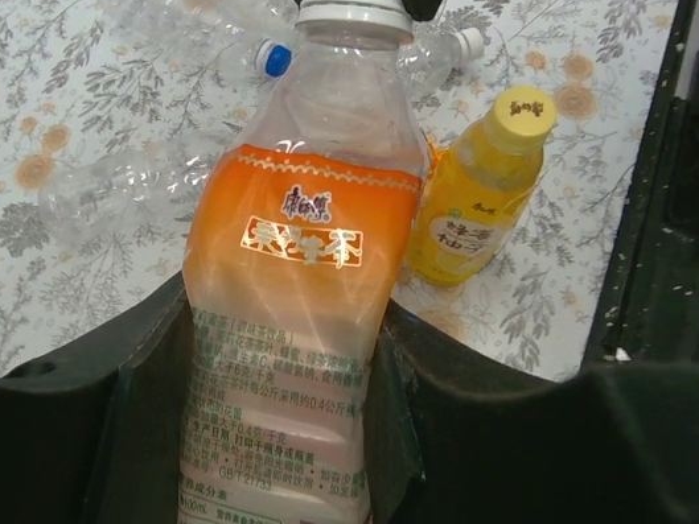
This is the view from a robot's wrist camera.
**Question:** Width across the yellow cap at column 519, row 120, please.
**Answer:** 0.029 meters

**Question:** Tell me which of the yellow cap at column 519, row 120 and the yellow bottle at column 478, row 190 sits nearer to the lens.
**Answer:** the yellow cap

